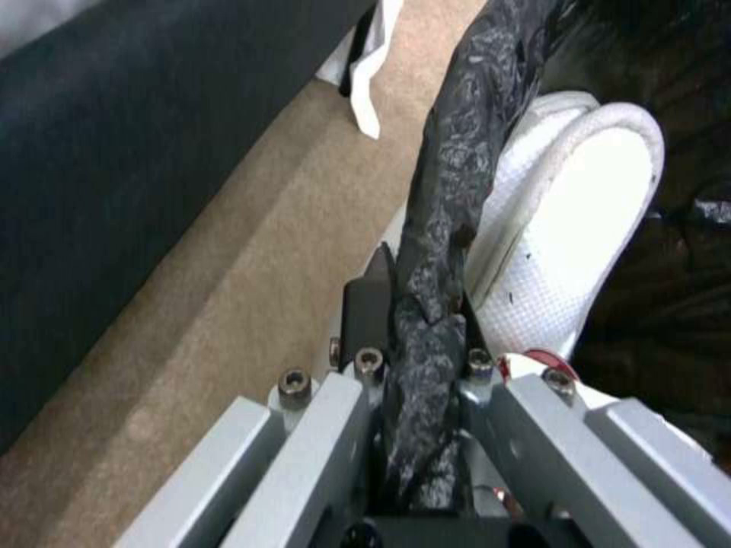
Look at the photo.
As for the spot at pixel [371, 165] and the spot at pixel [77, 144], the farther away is the spot at pixel [371, 165].
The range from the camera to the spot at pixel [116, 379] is 15.5 inches.
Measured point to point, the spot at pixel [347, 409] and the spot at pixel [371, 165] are 23.4 inches apart.
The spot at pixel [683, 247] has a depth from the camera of 8.1 inches.
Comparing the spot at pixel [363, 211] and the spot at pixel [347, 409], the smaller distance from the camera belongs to the spot at pixel [347, 409].
